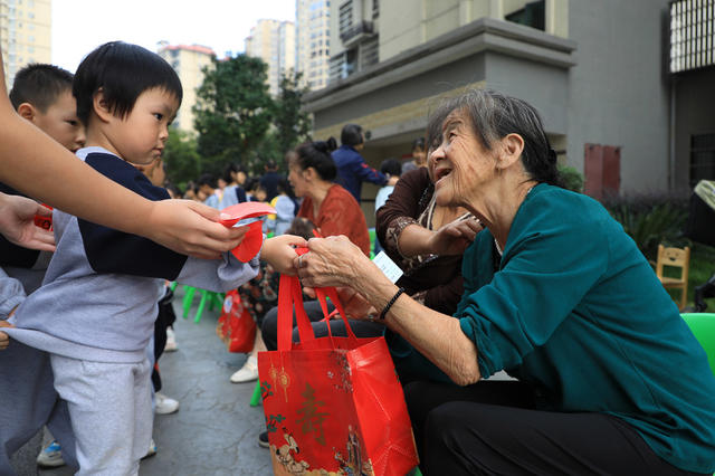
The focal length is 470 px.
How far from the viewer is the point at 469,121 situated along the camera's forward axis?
1.35 meters

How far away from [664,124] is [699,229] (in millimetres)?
8284

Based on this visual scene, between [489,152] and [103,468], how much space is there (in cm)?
134

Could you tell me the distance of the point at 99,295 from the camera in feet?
4.12

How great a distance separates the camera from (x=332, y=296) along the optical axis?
136cm

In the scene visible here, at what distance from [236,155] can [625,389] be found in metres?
24.0

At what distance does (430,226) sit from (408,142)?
9.29 metres

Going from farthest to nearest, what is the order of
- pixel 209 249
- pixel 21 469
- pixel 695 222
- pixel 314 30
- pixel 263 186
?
pixel 314 30 → pixel 263 186 → pixel 695 222 → pixel 21 469 → pixel 209 249

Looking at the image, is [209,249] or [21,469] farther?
[21,469]

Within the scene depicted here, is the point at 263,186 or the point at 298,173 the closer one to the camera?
the point at 298,173

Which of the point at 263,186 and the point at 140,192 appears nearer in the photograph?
the point at 140,192

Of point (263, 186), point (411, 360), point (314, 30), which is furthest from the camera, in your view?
point (314, 30)

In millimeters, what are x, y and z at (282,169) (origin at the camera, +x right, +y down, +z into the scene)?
(-3323, -3028, 20906)

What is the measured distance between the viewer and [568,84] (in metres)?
9.06

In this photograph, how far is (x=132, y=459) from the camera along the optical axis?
1337 millimetres

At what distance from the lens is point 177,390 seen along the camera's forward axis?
10.5ft

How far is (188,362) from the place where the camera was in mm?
3760

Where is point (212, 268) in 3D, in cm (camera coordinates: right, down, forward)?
(-38, 8, 124)

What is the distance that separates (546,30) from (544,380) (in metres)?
9.84

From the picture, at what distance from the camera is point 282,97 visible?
76.1 ft

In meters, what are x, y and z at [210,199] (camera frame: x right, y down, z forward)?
(-2.36, -0.62, 7.62)

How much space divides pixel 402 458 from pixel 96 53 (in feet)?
4.56

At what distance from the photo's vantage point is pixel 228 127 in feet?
74.7
